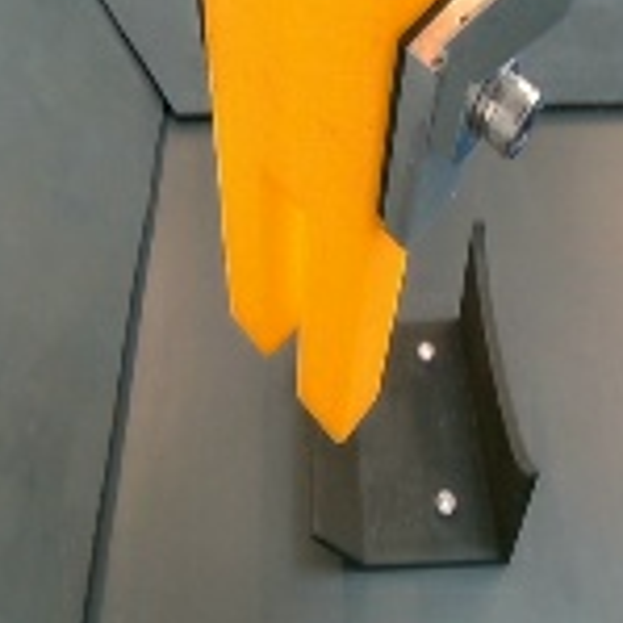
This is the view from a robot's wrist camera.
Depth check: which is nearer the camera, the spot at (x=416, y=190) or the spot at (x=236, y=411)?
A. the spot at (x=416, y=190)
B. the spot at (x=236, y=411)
A
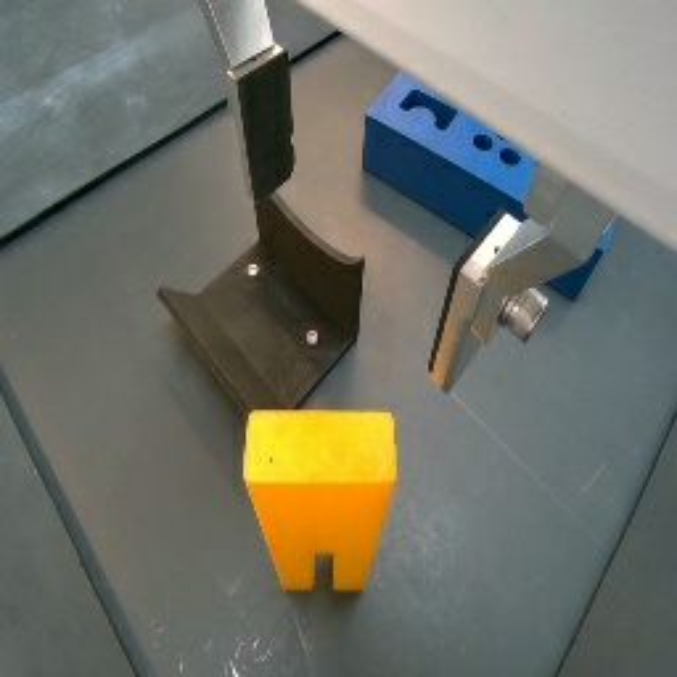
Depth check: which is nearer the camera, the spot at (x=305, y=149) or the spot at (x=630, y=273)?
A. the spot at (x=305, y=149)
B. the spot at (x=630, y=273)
B
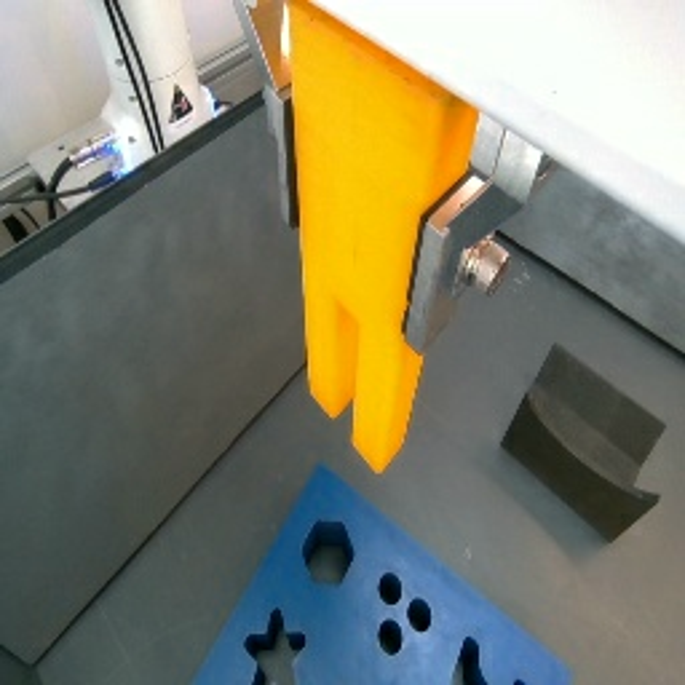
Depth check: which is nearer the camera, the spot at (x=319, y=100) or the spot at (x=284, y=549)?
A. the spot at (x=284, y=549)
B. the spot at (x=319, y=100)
B
